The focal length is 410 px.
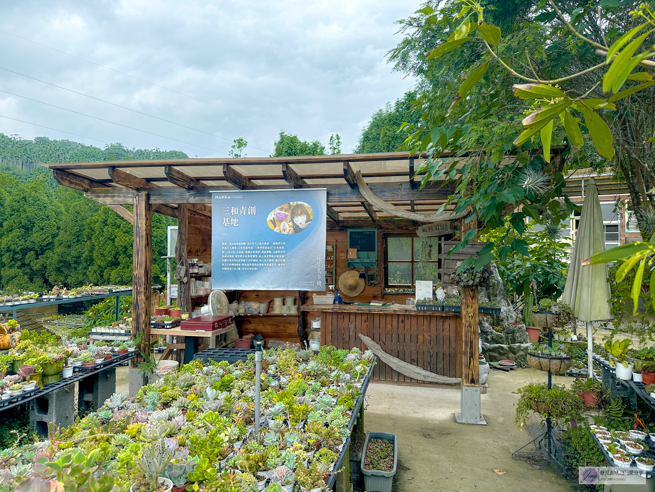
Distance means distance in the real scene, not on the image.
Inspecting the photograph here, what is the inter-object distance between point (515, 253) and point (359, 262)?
429 cm

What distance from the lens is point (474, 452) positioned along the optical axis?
4207mm

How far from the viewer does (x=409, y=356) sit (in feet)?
21.7

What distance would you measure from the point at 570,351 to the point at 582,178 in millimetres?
2343

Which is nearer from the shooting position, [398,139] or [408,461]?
[408,461]

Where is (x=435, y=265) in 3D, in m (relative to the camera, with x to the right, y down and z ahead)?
(2.37, 0.44, 8.95)

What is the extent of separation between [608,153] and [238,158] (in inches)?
152

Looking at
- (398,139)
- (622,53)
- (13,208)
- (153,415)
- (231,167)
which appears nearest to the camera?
(622,53)

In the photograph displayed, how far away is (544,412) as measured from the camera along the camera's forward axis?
3883 mm

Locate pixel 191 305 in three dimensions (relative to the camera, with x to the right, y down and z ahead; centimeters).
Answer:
(-260, 113, 777)

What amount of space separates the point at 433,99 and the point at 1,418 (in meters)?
5.26

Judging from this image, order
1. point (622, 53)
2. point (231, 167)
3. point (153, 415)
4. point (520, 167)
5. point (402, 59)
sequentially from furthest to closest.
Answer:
point (402, 59) → point (231, 167) → point (520, 167) → point (153, 415) → point (622, 53)

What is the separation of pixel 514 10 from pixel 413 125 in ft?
3.93

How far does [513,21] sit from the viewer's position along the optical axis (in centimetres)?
335

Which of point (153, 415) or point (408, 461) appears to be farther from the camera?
point (408, 461)

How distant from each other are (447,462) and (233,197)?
4.03 metres

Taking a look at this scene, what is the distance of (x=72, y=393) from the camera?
4.30m

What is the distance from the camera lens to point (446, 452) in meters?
4.23

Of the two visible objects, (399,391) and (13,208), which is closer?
(399,391)

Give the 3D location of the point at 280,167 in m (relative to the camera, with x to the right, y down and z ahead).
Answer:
(-0.59, -0.98, 5.07)

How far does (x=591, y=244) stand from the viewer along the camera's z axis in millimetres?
3449

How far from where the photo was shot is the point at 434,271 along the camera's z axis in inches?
355

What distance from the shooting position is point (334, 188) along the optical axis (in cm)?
545
